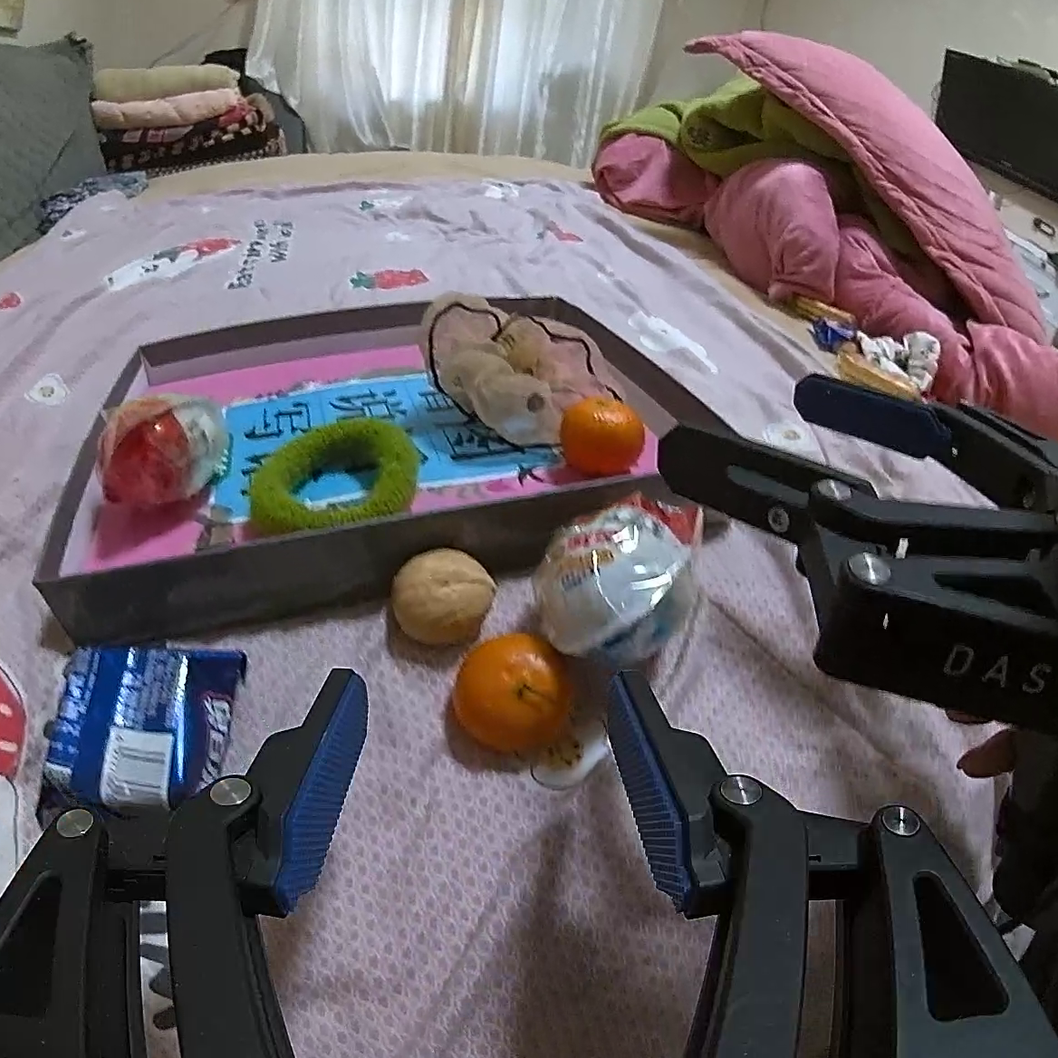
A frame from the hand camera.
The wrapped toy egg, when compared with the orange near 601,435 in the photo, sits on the left.
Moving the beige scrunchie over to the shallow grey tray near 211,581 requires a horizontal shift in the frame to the left.
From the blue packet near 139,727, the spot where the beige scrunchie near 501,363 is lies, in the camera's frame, 11 cm to the right, 14 cm up and 12 cm forward.
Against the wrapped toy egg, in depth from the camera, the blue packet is closer.
